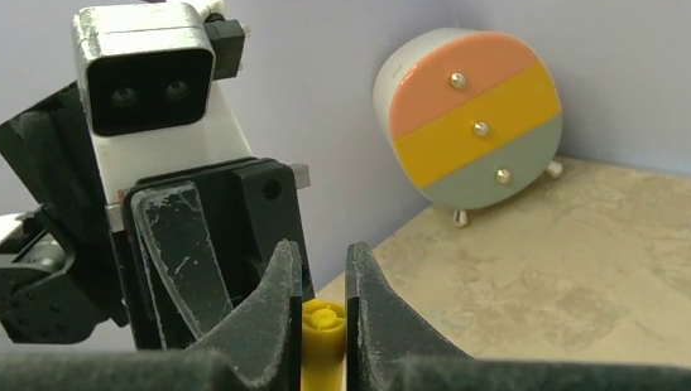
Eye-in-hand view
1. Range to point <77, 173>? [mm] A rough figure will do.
247
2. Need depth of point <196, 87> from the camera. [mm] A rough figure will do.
192
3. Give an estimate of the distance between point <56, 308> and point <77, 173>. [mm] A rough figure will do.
86
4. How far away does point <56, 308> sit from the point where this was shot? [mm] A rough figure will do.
285
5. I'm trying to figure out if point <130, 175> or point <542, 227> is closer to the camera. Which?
point <130, 175>
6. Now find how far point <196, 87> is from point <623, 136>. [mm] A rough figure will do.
718
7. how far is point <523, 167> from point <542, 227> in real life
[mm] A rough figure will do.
90
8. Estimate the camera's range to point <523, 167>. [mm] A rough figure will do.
765
